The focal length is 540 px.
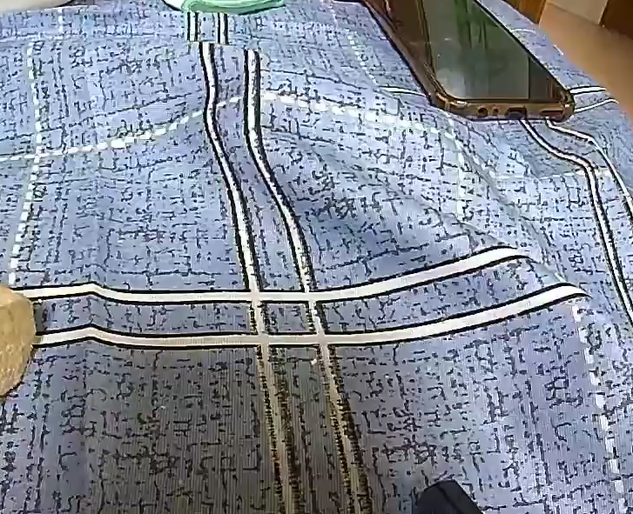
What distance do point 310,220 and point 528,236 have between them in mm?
79

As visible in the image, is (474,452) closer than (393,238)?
Yes

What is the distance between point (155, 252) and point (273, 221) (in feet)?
0.122

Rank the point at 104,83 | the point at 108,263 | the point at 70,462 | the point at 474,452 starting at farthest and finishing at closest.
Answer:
the point at 104,83 > the point at 108,263 > the point at 474,452 > the point at 70,462

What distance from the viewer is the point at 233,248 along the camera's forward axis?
0.522 ft

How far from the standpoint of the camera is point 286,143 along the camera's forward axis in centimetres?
15.9

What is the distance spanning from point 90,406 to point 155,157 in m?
0.094

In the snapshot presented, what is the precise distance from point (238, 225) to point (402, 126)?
65mm

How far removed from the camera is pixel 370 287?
15.3cm

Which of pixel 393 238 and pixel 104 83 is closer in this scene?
pixel 393 238

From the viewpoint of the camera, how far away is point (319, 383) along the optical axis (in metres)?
0.132

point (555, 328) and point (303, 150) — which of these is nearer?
point (555, 328)

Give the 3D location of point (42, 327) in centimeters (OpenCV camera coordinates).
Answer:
(-7.1, 1.8, 12.6)

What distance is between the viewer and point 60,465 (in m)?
0.103

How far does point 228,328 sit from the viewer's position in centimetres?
13.8

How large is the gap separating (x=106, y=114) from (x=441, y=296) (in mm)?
132

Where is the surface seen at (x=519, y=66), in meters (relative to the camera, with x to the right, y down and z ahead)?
(0.115, -0.105, 0.267)

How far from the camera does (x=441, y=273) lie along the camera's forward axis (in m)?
0.144

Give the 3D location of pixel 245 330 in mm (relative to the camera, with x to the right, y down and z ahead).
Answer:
(-18, 19, 139)

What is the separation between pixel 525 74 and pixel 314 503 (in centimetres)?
24.3

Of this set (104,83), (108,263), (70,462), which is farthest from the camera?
(104,83)

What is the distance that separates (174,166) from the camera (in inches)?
6.91

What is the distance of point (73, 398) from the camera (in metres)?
0.115
